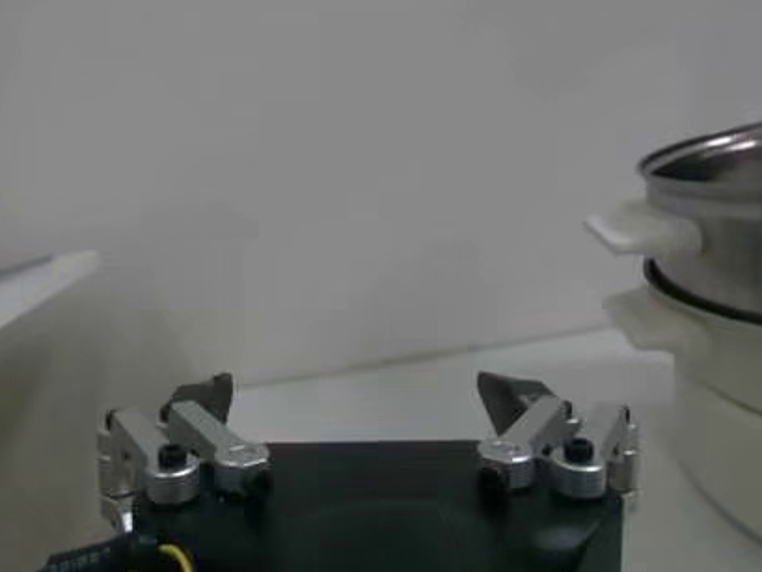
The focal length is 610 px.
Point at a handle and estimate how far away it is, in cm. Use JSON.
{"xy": [639, 231], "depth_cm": 35.0}
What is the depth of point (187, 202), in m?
0.70
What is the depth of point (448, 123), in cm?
66.5
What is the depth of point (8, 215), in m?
0.72
